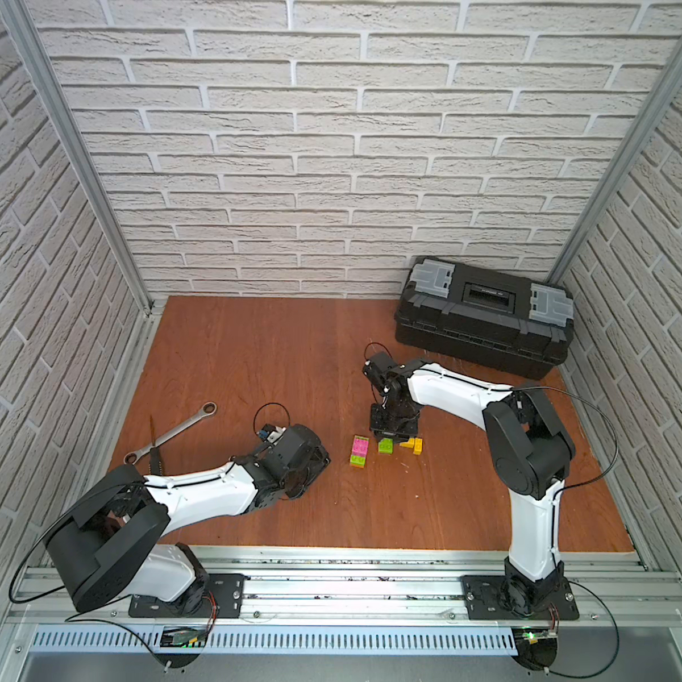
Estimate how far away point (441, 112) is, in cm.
84.9
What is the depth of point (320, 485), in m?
0.889
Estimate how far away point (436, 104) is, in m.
0.839
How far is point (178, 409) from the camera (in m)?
1.007
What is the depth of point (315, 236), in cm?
109.0
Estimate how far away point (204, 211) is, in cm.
103.4
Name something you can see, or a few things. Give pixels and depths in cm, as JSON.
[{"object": "silver ratchet wrench", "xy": [208, 410], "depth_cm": 99.2}, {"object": "black plastic toolbox", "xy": [504, 322], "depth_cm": 96.6}]
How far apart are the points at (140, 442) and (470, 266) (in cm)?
96.2
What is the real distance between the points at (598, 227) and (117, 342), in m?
1.269
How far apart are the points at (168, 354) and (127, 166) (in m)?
0.467
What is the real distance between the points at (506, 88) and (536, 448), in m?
0.708
